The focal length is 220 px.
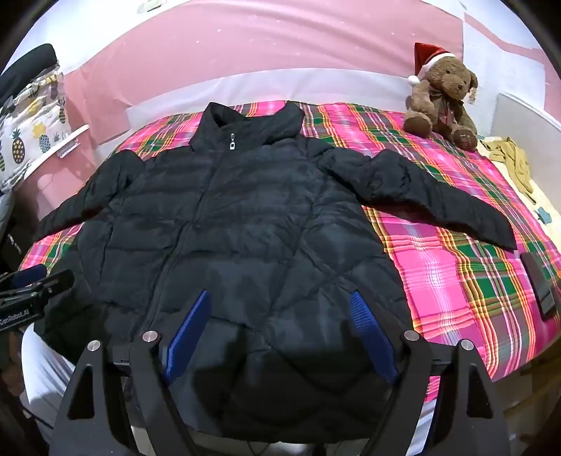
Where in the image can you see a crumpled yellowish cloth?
(512, 158)

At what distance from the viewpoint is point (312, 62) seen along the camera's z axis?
667 millimetres

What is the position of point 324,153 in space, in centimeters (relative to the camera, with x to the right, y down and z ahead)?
(9.2, -16.6, 40.8)

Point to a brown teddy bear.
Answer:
[443, 98]

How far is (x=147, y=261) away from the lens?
227 mm

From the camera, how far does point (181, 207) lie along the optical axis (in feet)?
1.023

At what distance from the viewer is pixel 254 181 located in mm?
349

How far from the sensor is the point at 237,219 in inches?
10.62

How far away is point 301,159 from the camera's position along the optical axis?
391 millimetres

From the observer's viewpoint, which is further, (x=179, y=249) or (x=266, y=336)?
(x=179, y=249)

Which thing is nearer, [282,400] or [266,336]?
[282,400]

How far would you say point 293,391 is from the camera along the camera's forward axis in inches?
5.13

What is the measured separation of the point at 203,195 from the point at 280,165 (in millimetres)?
147

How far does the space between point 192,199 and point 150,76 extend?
92.8 cm

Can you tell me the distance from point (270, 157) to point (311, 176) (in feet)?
0.353

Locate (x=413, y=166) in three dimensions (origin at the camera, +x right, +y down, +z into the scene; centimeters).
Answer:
(24.5, -12.4, 32.3)

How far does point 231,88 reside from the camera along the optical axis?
0.772 m

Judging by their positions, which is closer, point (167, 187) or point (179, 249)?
point (179, 249)

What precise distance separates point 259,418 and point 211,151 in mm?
482
